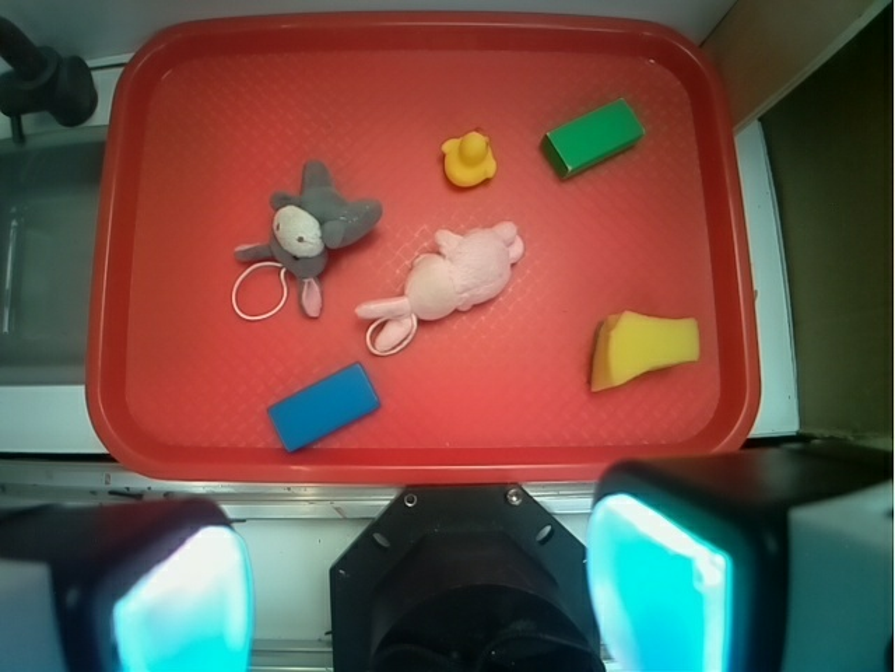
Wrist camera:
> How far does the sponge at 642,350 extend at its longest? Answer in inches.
About 2.5 in.
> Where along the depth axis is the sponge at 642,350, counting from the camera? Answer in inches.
It's 10.1 in away.
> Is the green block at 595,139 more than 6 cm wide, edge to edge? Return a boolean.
false
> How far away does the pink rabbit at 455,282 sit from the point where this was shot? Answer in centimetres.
Roughly 25.4 cm from the viewpoint.
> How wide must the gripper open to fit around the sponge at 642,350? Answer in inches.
Around 1.4 in, I'd say.
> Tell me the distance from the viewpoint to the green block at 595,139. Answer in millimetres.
281 mm from the camera.
